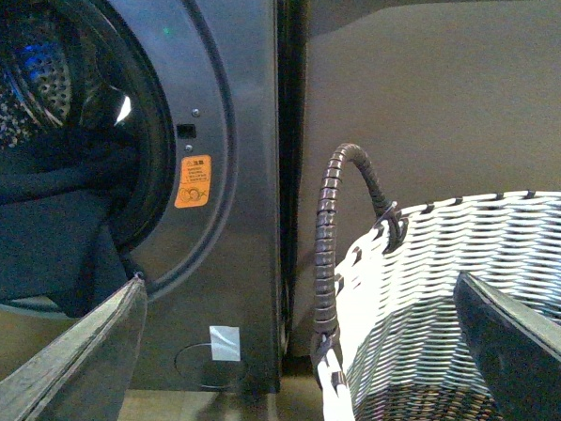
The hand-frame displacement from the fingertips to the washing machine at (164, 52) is 3.6 inches left, 0.7 inches up and 10.6 inches forward.
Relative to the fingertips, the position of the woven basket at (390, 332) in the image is lower.
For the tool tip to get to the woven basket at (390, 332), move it 5.0 inches right, 9.6 inches down and 7.6 inches forward.
